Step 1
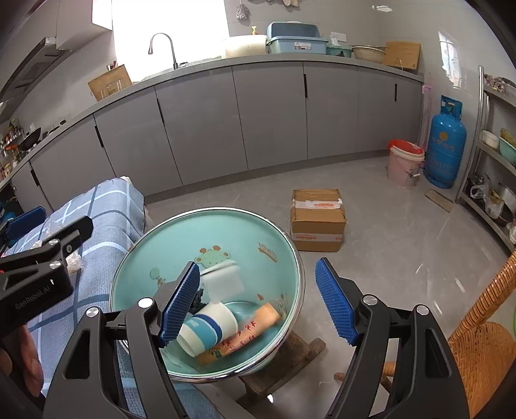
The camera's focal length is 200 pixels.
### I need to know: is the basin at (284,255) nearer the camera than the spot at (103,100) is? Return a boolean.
true

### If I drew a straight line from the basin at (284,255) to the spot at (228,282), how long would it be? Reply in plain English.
Straight-line distance, the basin at (284,255) to the spot at (228,282): 6.5 in.

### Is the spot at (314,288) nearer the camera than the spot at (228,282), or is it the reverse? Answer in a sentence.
Out of the spot at (314,288) and the spot at (228,282), closest to the camera is the spot at (228,282).

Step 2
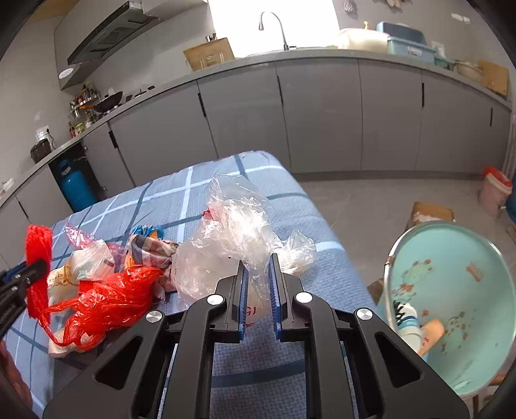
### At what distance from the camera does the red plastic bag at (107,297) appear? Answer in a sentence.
Looking through the camera, the red plastic bag at (107,297) is about 5.0 in away.

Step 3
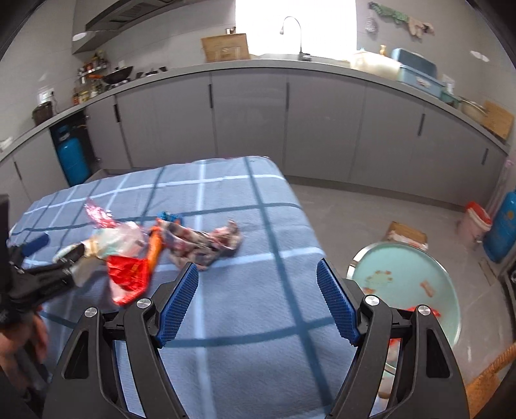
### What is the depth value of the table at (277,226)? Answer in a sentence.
The range from the camera to the table at (277,226) is 11.7 in.

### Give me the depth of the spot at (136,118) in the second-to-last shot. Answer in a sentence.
The spot at (136,118) in the second-to-last shot has a depth from the camera of 41.4 in.

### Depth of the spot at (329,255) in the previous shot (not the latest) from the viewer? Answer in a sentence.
The spot at (329,255) in the previous shot (not the latest) lies at roughly 7.1 in from the camera.

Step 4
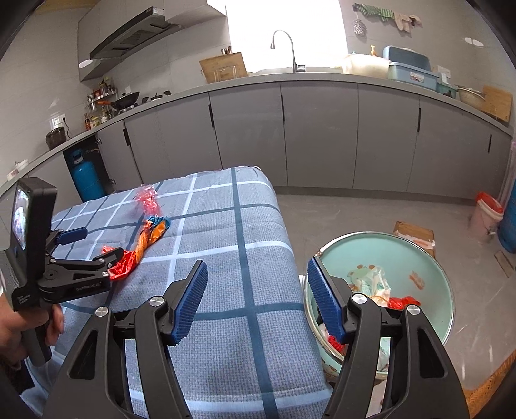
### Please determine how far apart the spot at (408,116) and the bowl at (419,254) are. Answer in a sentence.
The segment joining the spot at (408,116) and the bowl at (419,254) has a length of 40.4 in.

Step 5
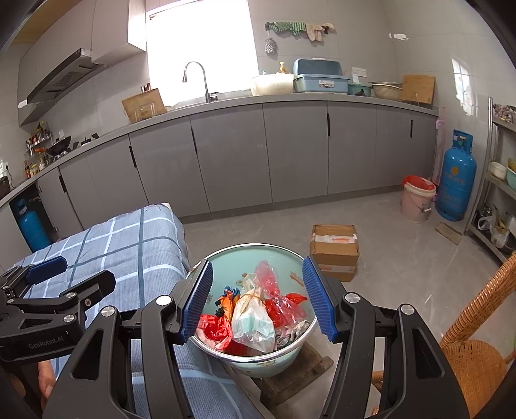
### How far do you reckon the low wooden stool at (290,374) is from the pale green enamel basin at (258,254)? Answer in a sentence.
The distance separating the low wooden stool at (290,374) and the pale green enamel basin at (258,254) is roughly 10.8 in.

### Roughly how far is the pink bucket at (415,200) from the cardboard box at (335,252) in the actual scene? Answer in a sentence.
The distance separating the pink bucket at (415,200) and the cardboard box at (335,252) is roughly 30.5 in.

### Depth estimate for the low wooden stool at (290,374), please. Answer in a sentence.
The estimated depth of the low wooden stool at (290,374) from the camera is 12.1 in.

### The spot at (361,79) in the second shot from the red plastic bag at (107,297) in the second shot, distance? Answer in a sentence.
The real-world distance between the spot at (361,79) in the second shot and the red plastic bag at (107,297) in the second shot is approximately 45.6 in.

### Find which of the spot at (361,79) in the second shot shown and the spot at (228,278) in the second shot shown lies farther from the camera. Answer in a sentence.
Of the spot at (361,79) in the second shot shown and the spot at (228,278) in the second shot shown, the more remote from the camera is the spot at (361,79) in the second shot shown.

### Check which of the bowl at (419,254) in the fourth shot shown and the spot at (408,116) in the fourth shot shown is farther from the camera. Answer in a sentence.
Of the bowl at (419,254) in the fourth shot shown and the spot at (408,116) in the fourth shot shown, the camera is farther from the spot at (408,116) in the fourth shot shown.

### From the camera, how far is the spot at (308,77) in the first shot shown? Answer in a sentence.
The scene depth at the spot at (308,77) in the first shot shown is 36.7 in.

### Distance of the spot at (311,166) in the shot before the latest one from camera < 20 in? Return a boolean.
false

